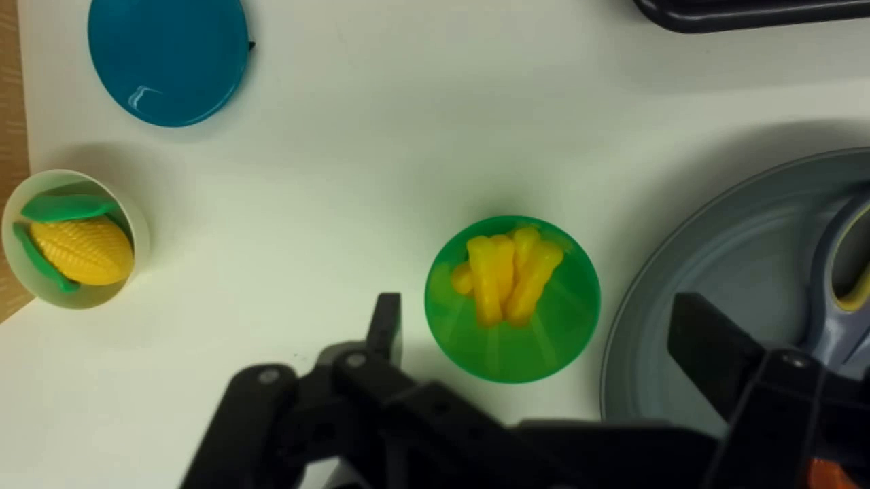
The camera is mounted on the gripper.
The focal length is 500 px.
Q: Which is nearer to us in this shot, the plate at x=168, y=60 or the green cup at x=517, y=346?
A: Comparing how far the plate at x=168, y=60 and the green cup at x=517, y=346 are from the camera, the nearer is the green cup.
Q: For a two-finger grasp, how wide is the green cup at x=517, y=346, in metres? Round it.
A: The real-world width of the green cup at x=517, y=346 is close to 0.08 metres.
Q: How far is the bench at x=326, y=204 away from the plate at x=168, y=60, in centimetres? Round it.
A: The plate at x=168, y=60 lies at a distance from the bench at x=326, y=204 of about 12 centimetres.
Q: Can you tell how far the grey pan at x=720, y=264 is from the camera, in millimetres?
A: The grey pan at x=720, y=264 is at a depth of 277 millimetres.
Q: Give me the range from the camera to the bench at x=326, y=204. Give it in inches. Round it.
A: The distance between the lens and the bench at x=326, y=204 is 12 inches.
